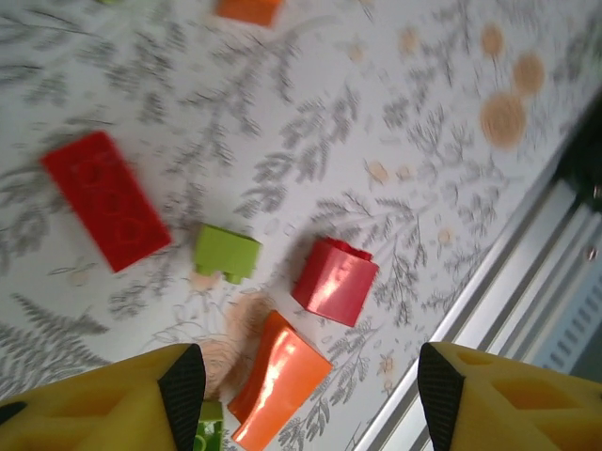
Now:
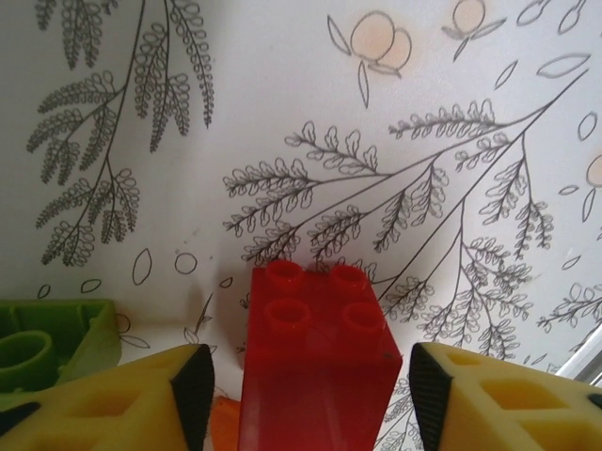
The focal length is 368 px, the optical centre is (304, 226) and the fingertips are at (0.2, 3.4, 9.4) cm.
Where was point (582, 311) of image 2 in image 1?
[438, 304]
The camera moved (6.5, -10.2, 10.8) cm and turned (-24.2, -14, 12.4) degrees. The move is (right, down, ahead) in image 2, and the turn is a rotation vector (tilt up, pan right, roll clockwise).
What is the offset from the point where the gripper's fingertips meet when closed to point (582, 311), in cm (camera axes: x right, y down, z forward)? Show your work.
In image 1: (438, 304)
Lens distortion: small
Without the rotation = (438, 304) rotated by (24.2, 14, -12.4) degrees = (555, 99)
Disparity in y = 99 - 311 = -212 px
Pixels from centre = 99 - 226 = -127 px
Depth = (focal length * move down - pixels from centre * move ahead) / disparity = (368 * (-10.2) - (-127) * 10.8) / (-212) = (-3753.6 - (-1371.6)) / (-212) = -2382 / (-212) = 11.2 cm
Right of the camera = (x - centre x) * depth / focal length = (582 - 304) * 11.2 / 368 = 8.5 cm
Down from the camera = (y - centre y) * depth / focal length = (311 - 226) * 11.2 / 368 = 2.6 cm
From the fingertips = (right, down, depth) - fingertips = (8.5, 2.6, 11.2) - (0.2, 3.4, 9.4) = (8.3, -0.8, 1.8) cm
Is that point where the fingertips would close? no
